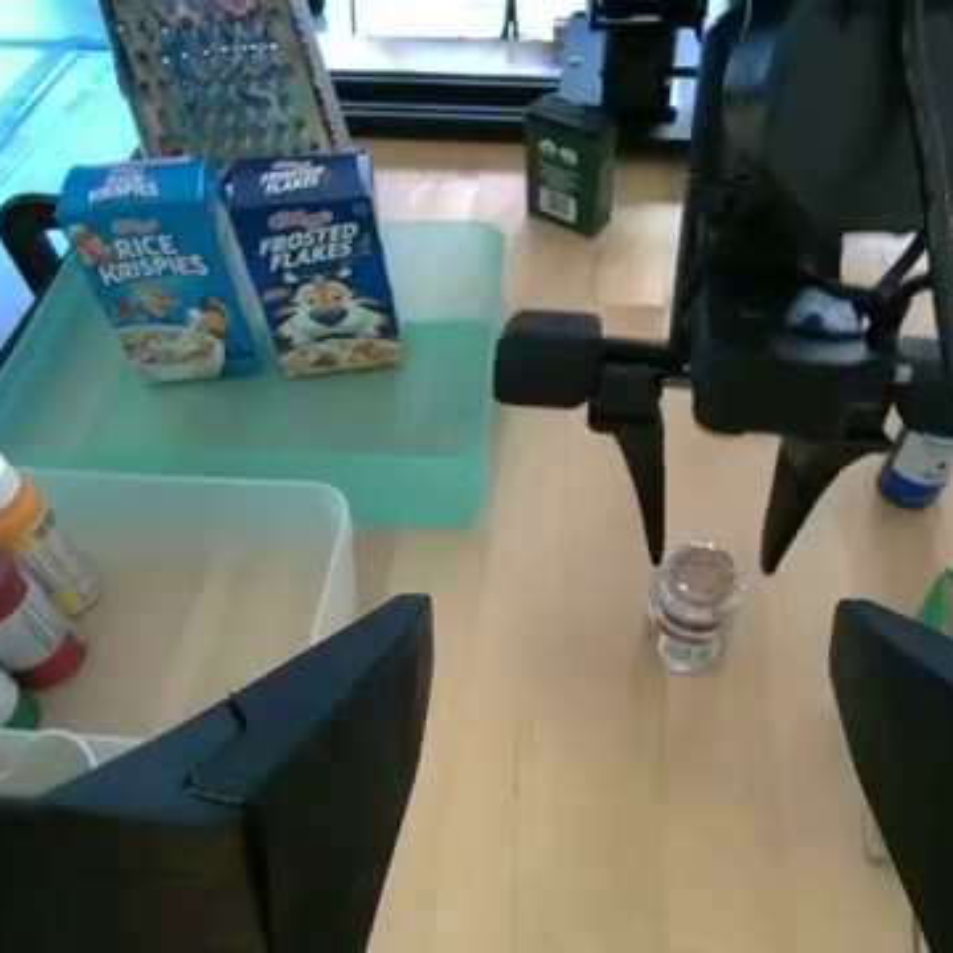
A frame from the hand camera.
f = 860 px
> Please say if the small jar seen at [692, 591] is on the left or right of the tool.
Right
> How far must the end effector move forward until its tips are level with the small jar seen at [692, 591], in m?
0.232 metres
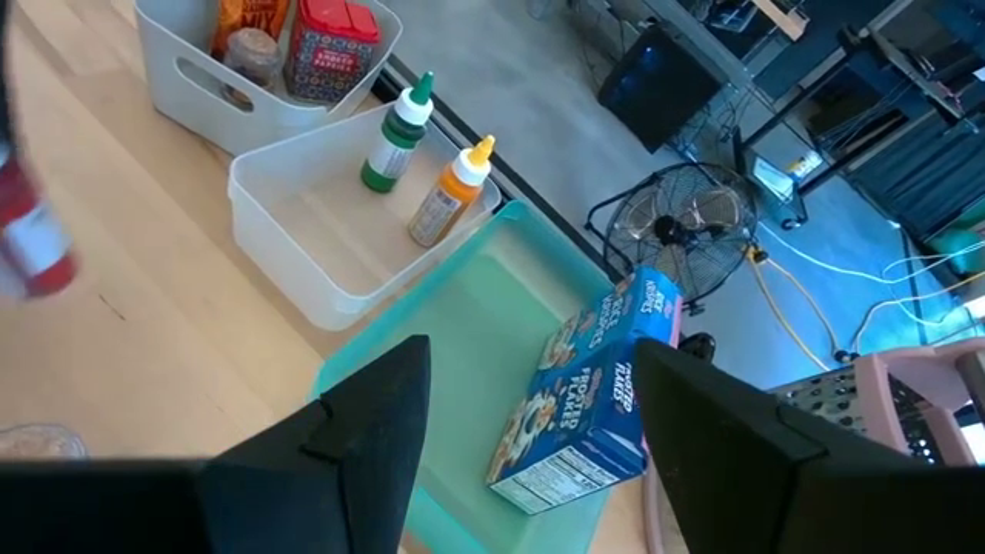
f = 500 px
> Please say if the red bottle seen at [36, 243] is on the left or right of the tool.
Left
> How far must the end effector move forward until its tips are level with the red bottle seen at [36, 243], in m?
0.105 metres
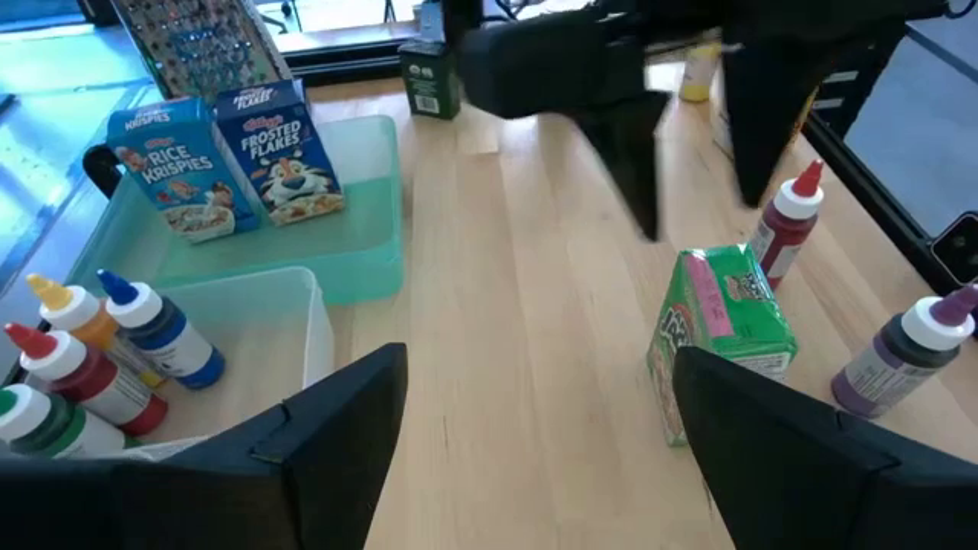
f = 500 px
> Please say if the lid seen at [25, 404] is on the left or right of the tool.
Left
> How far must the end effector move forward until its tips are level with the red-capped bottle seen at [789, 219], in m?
0.241 metres
